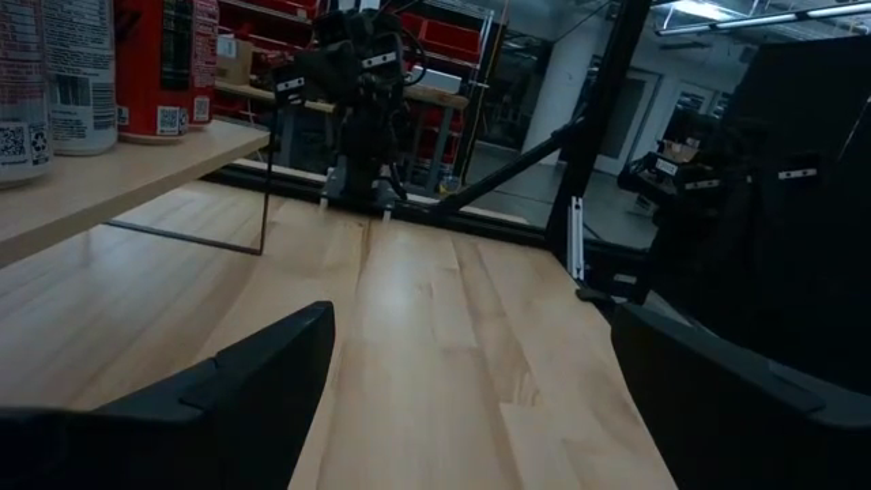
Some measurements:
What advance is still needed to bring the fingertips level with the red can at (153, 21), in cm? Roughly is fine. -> It's 23 cm.
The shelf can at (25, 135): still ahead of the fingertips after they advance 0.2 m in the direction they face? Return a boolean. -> False
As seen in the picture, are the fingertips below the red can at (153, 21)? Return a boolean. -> True.
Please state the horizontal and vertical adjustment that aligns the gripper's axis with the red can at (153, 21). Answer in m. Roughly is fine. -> Aligning the claw with the red can at (153, 21) in the tool frame takes 0.20 m to the left and 0.10 m up.
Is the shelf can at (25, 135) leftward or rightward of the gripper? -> Should be left.
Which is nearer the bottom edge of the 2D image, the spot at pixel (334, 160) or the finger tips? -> The finger tips are closer to the bottom edge than the spot at pixel (334, 160).
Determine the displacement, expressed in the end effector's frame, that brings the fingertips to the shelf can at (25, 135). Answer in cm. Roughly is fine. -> Move the gripper 21 cm to the left, 4 cm up and 12 cm forward.
